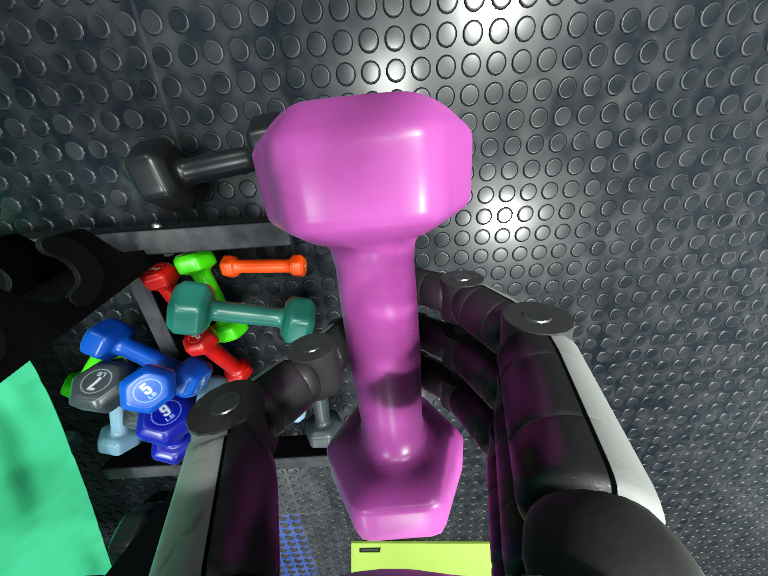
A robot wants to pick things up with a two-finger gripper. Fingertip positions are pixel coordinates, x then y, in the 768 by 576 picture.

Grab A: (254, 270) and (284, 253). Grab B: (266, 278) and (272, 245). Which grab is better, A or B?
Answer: B

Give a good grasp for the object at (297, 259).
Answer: [[259, 245], [277, 279]]

